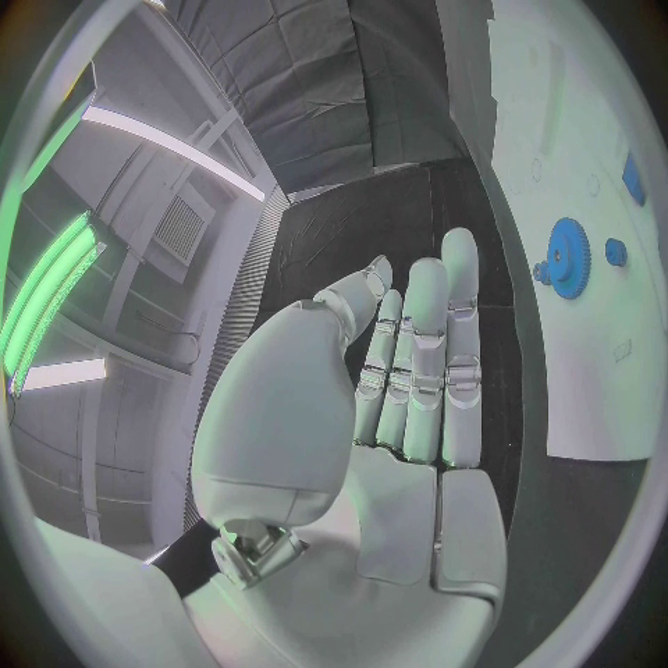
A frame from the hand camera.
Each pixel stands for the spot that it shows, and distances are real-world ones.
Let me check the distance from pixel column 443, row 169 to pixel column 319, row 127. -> 76.4 centimeters.
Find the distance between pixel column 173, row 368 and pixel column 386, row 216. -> 204.7 centimeters.
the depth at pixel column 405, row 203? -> 88.6 centimeters.
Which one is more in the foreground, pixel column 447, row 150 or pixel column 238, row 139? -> Pixel column 447, row 150.
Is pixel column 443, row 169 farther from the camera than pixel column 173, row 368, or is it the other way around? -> Pixel column 173, row 368.
